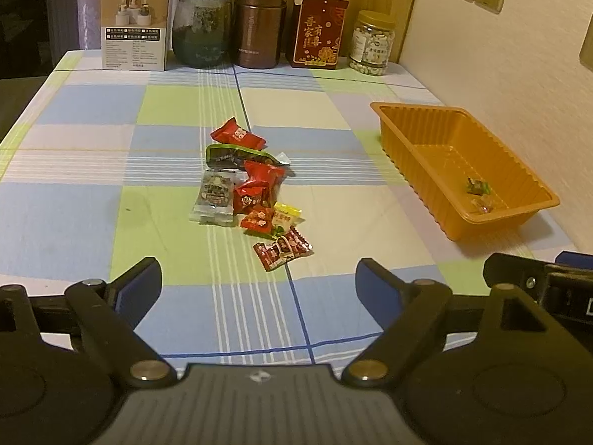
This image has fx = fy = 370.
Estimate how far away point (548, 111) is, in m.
0.483
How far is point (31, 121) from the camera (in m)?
0.526
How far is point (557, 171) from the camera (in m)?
0.469
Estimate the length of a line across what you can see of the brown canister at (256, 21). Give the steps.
Actual span ≈ 10.6 cm
Opposite edges: (233, 19), (283, 24)
Apparent span = √((283 − 233)² + (24 − 19)²) = 50 px
